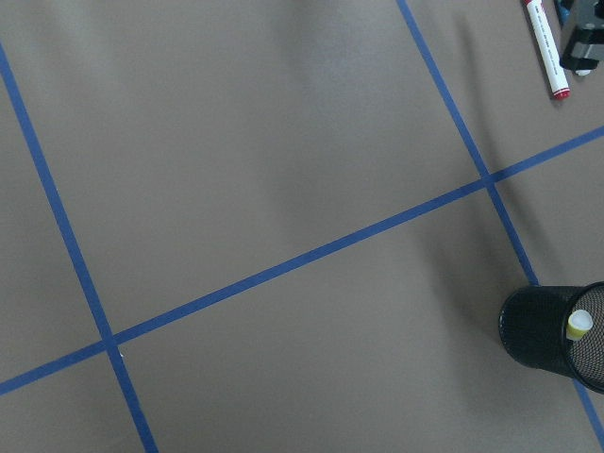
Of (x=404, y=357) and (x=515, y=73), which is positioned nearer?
(x=404, y=357)

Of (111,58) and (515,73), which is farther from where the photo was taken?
(515,73)

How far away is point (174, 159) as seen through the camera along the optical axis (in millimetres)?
420

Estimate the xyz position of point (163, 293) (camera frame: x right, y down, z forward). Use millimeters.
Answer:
(-128, 60, 405)

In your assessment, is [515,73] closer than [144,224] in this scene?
No

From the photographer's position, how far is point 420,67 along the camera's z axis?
1.519 feet

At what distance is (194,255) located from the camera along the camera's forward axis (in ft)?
1.351

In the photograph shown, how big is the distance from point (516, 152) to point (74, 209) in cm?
44.7

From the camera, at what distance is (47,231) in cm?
39.8

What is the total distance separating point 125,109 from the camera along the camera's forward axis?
420 millimetres

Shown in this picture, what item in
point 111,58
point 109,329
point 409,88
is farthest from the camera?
point 409,88

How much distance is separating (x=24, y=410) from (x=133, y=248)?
166 millimetres

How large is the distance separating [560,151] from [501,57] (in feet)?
0.395

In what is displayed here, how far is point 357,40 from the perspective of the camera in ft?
1.504

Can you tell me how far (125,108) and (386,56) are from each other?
10.58 inches

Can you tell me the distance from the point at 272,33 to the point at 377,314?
0.302 metres

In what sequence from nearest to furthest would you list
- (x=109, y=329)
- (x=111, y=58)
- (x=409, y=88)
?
(x=109, y=329)
(x=111, y=58)
(x=409, y=88)

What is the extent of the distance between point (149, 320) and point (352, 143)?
25.9 centimetres

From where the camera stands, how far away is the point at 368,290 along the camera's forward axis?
42.8cm

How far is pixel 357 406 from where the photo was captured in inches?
16.30

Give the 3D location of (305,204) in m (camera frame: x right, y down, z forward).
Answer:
(0.003, -0.024, 0.430)

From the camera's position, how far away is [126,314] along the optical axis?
398 millimetres

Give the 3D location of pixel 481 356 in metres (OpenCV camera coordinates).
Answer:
(0.178, 0.127, 0.434)
